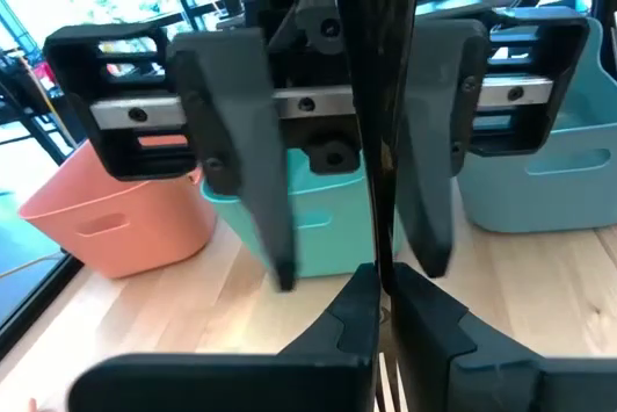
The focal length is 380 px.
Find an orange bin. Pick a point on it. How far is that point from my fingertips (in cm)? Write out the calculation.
Where the fingertips would meet: pixel (381, 278), depth ≈ 11.0 cm
Orange bin: pixel (136, 225), depth ≈ 41.5 cm
Forward = object depth - fingertip depth = 41.5 - 11.0 = 30.5 cm
Right of the fingertips ≈ -24.4 cm
Down from the fingertips ≈ -0.5 cm
Straight-line distance = sqrt(forward^2 + right^2 + down^2) = sqrt(30.5^2 + (-24.4)^2 + (-0.5)^2) = 39.1 cm
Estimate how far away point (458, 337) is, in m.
0.064
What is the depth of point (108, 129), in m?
0.137
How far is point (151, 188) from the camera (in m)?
0.394
